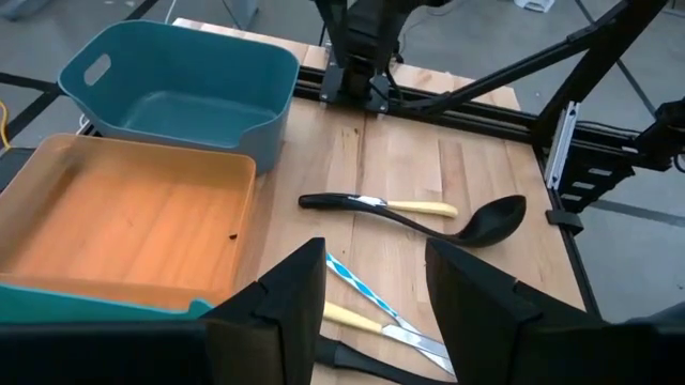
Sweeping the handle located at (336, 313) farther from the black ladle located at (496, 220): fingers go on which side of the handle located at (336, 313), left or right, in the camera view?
Right.

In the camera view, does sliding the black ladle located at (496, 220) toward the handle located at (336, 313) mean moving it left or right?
Left.

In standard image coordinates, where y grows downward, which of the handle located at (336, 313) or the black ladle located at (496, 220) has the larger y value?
The handle.

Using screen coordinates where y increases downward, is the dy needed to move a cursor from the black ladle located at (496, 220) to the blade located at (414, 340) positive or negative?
Positive.

